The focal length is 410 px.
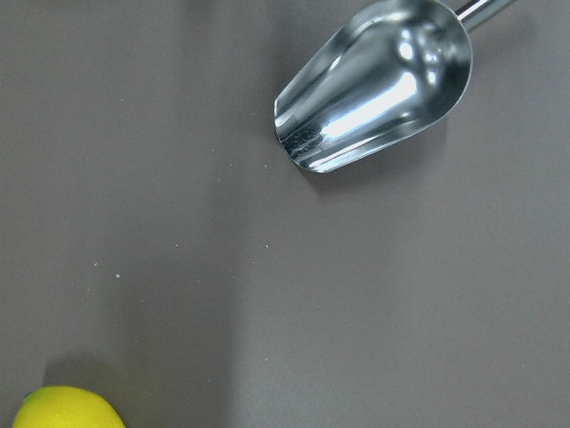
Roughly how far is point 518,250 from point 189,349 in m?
0.27

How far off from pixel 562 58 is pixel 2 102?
0.46 metres

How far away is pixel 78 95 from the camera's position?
33.1 centimetres

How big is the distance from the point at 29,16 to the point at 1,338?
26.0cm

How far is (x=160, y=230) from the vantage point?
327 millimetres

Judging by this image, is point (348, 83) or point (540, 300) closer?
point (348, 83)

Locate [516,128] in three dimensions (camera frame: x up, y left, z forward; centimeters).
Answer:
(6.8, -18.8, 33.3)

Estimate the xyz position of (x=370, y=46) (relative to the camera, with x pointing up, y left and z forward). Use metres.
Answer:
(0.117, -0.061, 0.290)

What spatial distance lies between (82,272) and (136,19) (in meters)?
0.21

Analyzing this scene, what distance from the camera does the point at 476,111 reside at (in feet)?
1.09

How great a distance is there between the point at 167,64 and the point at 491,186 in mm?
280

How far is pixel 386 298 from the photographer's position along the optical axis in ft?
1.07

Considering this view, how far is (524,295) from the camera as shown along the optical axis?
327mm

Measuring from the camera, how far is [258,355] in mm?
323

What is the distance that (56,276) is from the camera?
324 millimetres

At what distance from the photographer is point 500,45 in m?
0.34

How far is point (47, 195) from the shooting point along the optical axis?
32.7 centimetres

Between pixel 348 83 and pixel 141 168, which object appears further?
pixel 141 168

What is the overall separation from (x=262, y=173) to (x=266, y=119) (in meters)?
0.04

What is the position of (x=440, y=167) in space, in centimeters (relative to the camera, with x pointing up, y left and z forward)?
(3.7, -12.5, 33.1)
